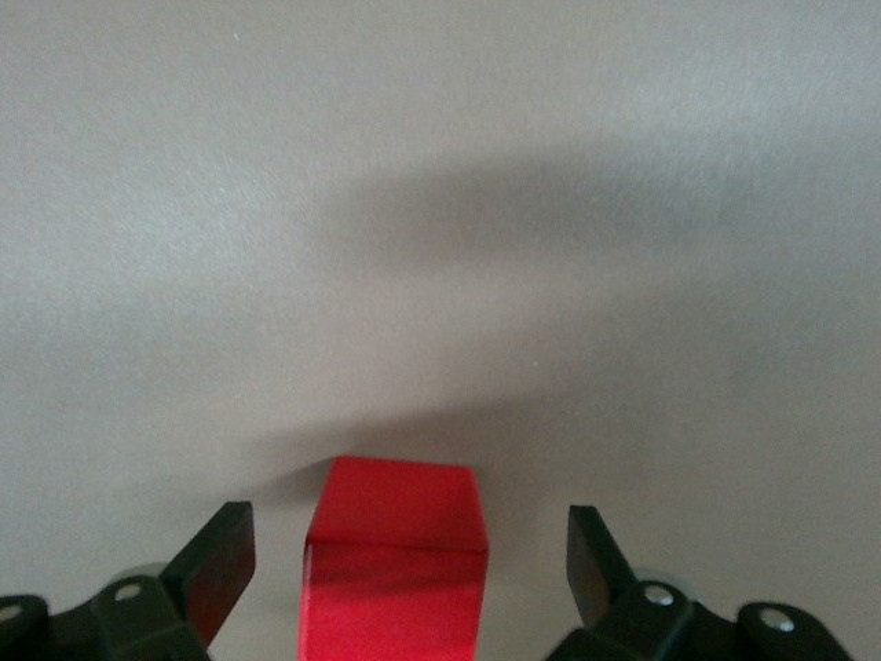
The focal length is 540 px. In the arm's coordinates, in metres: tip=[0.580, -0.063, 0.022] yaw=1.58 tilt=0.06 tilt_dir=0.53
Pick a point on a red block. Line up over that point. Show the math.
Red block: at (395, 540)
Where the gripper would land: (411, 538)
Error right in the picture: about -0.004 m
Error up in the picture: about 0.009 m
Picture right, in the arm's axes = (cos(yaw), sin(yaw)) = (cos(1.58), sin(1.58)) = (-0.009, 1.000)
Picture up, in the arm's axes = (-sin(yaw), cos(yaw)) = (-1.000, -0.009)
Move = error right * picture right + error up * picture up = -0.004 * (-0.009, 1.000) + 0.009 * (-1.000, -0.009) = (-0.009, -0.004) m
New position = tip + move = (0.580, -0.063) + (-0.009, -0.004) = (0.571, -0.067) m
Distance to move = sqrt((-0.009)^2 + (-0.004)^2) = 0.010 m
Lined up to begin with (within 0.02 m)? 0.010 < 0.02, so yes
